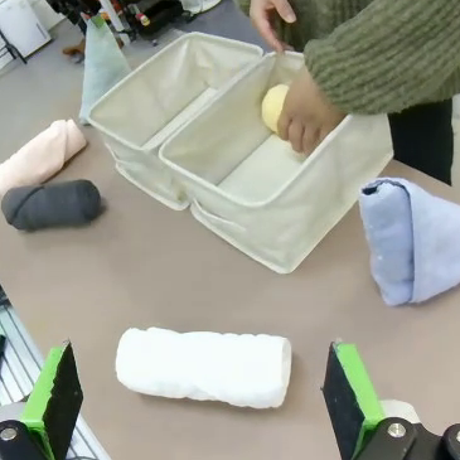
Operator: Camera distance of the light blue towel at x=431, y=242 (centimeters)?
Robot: 44.6
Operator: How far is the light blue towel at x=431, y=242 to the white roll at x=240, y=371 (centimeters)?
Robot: 25.0
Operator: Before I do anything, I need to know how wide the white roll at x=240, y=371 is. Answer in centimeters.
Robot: 8.1
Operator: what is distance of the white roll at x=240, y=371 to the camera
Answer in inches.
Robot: 18.7
